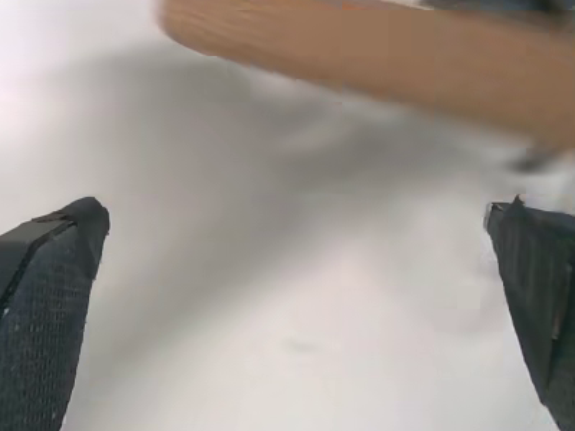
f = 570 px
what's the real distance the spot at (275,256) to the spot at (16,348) Around 169 mm
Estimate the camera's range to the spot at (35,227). Around 83 mm
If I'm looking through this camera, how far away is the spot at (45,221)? Around 86 mm
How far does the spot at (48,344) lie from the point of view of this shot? Around 76 mm
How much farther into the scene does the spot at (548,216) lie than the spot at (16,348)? Around 25 mm
